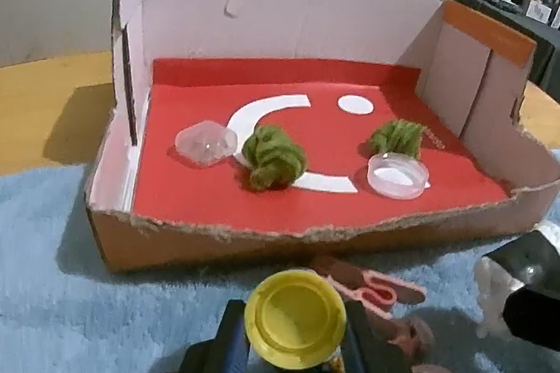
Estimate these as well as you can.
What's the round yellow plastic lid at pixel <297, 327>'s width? Something like 3.0 cm.
